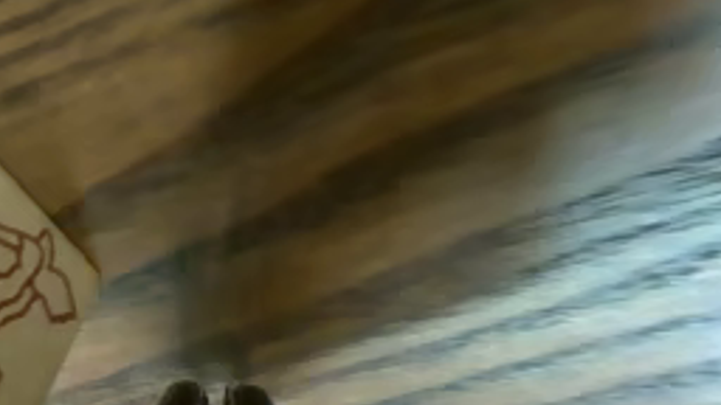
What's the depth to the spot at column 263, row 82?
8.1 centimetres.

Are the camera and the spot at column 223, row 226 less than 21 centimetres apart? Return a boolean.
True

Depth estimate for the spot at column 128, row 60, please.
8.1 centimetres.

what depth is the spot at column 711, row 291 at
9.0 centimetres.

